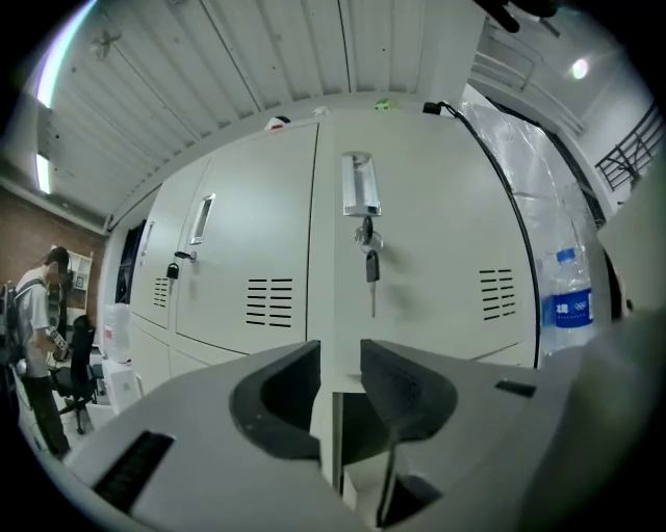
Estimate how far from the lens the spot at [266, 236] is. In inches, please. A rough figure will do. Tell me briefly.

Close to 8 inches.

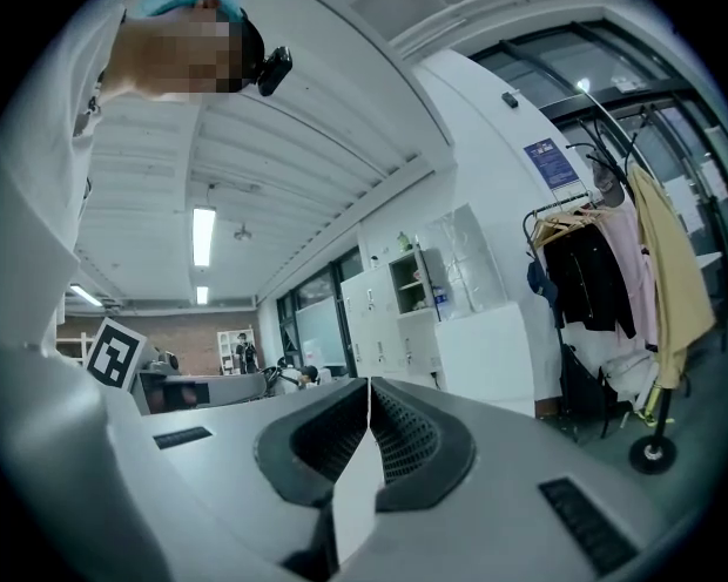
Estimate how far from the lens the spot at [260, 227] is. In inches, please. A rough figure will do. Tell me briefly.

Close to 83 inches.

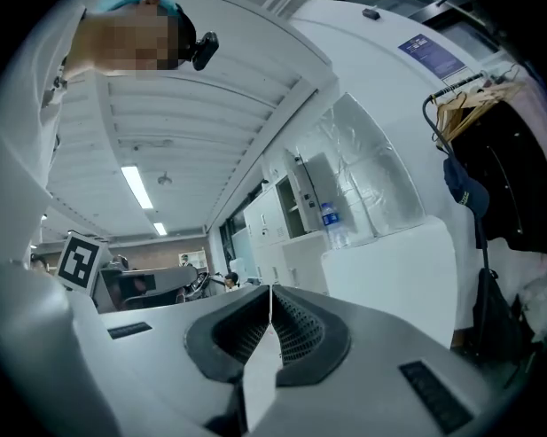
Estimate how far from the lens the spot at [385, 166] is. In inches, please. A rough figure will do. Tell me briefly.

Close to 17 inches.

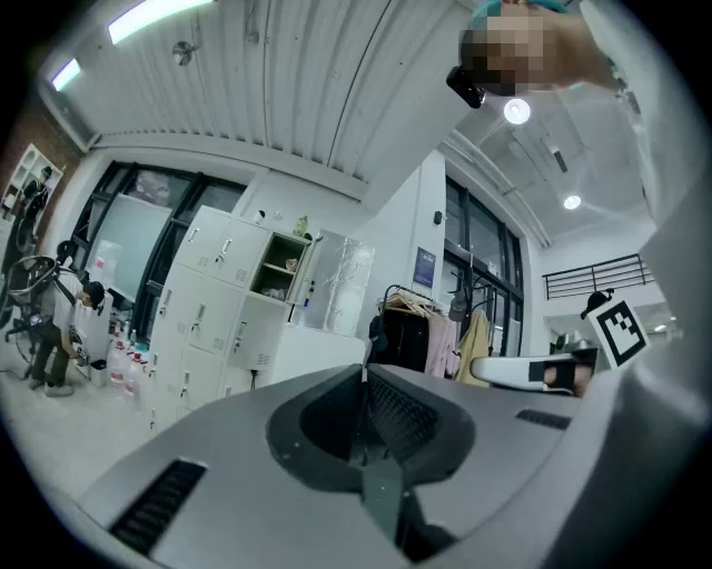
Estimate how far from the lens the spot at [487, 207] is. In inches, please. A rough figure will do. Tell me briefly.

Close to 134 inches.

